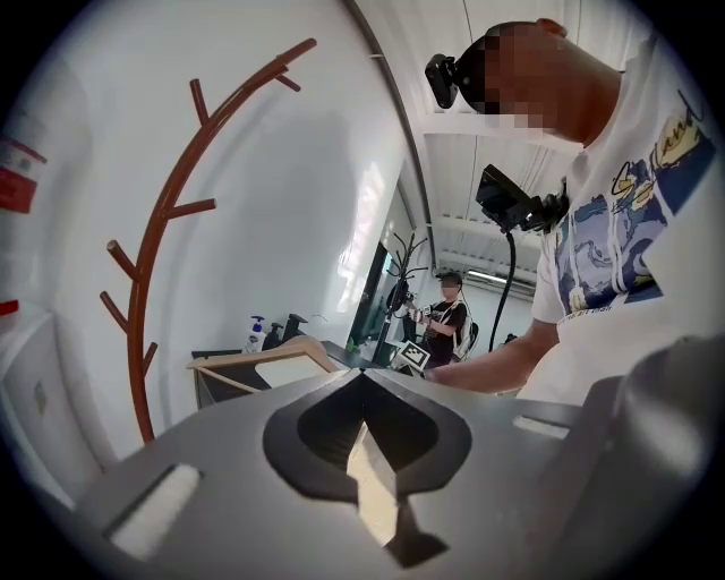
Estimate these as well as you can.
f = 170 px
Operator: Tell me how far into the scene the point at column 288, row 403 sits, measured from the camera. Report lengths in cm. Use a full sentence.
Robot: The estimated depth of the point at column 288, row 403 from the camera is 6.2 centimetres.
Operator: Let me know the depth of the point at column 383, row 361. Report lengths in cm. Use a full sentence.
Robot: Looking through the camera, the point at column 383, row 361 is about 202.1 centimetres away.
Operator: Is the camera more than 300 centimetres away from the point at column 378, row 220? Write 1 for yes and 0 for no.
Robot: 0
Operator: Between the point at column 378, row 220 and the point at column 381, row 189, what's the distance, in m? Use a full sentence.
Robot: The distance from the point at column 378, row 220 to the point at column 381, row 189 is 0.241 metres.
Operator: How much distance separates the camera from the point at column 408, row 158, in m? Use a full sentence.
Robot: The z-distance from the camera to the point at column 408, row 158 is 1.523 metres.
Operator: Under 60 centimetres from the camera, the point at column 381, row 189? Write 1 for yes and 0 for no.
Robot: 0
